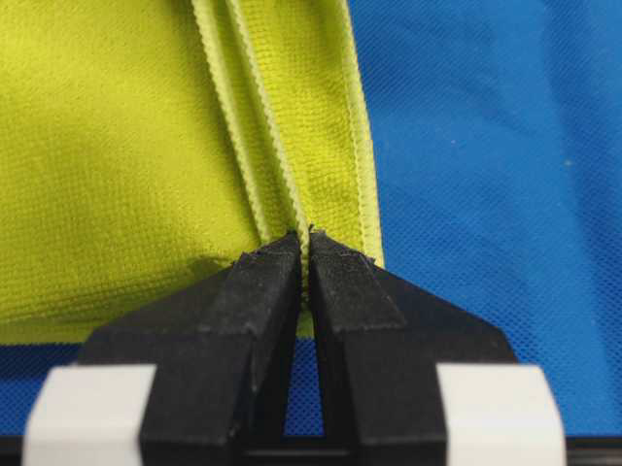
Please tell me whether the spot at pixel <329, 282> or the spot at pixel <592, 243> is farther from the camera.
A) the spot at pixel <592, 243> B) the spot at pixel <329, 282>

A

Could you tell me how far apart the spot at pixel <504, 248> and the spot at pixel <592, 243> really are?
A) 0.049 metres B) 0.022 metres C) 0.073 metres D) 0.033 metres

B

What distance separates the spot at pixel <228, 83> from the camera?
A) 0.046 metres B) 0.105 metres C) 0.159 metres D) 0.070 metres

C

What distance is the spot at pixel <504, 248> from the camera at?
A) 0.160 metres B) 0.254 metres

A

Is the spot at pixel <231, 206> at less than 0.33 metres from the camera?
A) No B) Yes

B

